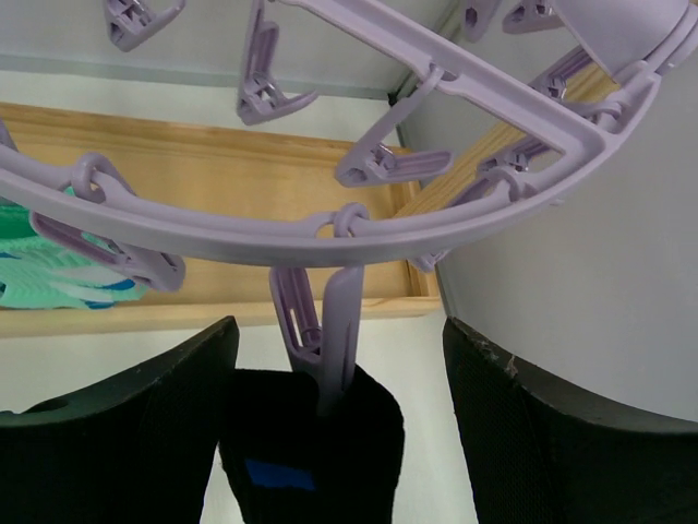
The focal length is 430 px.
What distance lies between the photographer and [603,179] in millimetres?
429

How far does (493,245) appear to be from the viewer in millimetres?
577

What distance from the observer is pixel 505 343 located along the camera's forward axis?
1.874ft

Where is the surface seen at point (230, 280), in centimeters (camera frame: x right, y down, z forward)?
(-14.1, 1.7, 51.0)

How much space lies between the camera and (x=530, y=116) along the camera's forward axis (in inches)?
5.83

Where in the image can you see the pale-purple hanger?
(361, 224)

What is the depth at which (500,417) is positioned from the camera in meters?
0.095

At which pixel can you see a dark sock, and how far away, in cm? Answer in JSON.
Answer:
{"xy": [311, 448], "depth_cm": 13.1}

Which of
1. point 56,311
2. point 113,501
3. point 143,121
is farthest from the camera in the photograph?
point 143,121

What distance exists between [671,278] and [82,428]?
1.515 feet

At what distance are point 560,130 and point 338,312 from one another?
0.334 feet

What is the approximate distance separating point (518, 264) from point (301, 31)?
0.424m

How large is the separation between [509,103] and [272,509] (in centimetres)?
15.8

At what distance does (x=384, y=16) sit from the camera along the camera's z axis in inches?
5.62

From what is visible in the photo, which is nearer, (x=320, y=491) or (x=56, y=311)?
(x=320, y=491)

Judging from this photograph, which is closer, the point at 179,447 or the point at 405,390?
the point at 179,447

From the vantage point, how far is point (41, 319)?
15.26 inches

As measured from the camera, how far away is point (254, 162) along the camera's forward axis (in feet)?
1.875

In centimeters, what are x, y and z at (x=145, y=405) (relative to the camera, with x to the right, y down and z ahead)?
(-3.8, 2.6, 8.0)
